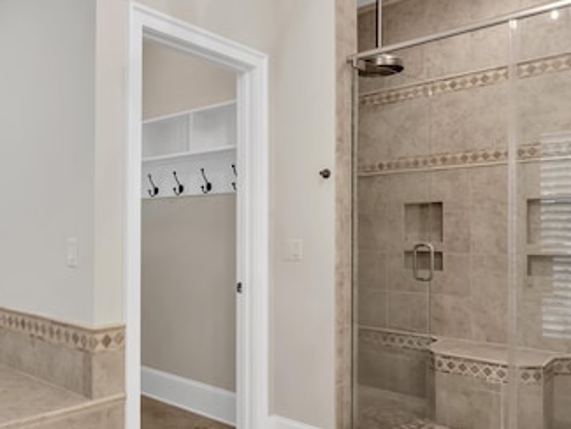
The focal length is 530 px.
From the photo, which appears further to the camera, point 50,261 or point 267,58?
point 267,58

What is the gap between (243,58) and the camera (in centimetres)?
282

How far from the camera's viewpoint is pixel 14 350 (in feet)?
7.59

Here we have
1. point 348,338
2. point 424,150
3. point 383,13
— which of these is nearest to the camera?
point 348,338

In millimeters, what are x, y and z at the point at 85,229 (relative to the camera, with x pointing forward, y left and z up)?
(2039, 809, -60)

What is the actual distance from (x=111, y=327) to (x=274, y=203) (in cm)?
124

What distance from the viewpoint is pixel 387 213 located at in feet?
10.1

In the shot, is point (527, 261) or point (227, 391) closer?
point (527, 261)

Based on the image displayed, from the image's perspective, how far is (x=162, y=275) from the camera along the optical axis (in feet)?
12.2

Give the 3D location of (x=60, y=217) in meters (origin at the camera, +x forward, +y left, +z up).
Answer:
(2.15, 0.97, -0.01)

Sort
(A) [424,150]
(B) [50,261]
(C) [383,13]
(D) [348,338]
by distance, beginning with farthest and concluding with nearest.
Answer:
(C) [383,13]
(A) [424,150]
(D) [348,338]
(B) [50,261]

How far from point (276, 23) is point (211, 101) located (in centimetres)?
72

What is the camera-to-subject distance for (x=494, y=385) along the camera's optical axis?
10.1 ft

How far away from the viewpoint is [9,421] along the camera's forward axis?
1695mm

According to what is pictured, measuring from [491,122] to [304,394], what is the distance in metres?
1.98

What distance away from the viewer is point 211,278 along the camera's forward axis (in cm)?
345

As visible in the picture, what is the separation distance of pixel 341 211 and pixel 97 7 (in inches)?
59.9

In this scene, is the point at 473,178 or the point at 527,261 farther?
the point at 473,178

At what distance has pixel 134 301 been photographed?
213cm

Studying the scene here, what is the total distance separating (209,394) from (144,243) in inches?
47.2

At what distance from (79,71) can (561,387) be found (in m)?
2.37

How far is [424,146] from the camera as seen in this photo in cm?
337

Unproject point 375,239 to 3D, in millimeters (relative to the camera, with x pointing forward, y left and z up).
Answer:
(2972, -446, -139)
